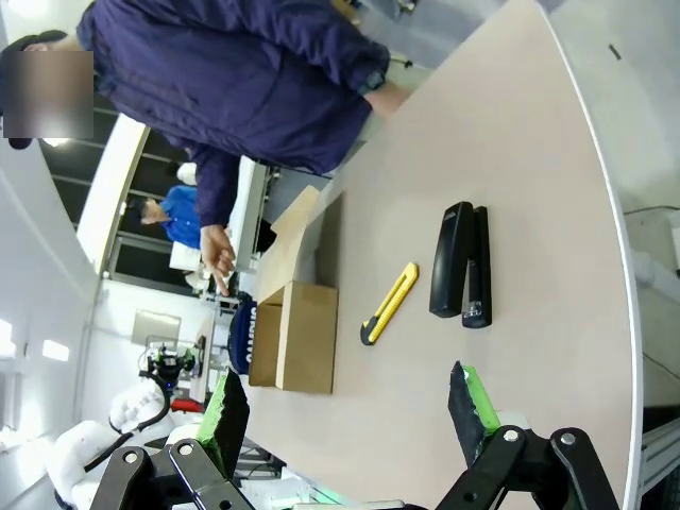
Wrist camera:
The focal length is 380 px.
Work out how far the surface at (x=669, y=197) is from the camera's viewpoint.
Roughly 78cm from the viewpoint.
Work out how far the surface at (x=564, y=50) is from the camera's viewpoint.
Roughly 30cm from the viewpoint.
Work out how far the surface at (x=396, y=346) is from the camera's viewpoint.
Roughly 47cm from the viewpoint.
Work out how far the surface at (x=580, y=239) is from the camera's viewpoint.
Roughly 26cm from the viewpoint.
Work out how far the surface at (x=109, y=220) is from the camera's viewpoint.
Roughly 556cm from the viewpoint.
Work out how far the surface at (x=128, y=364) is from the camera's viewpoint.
Roughly 532cm from the viewpoint.
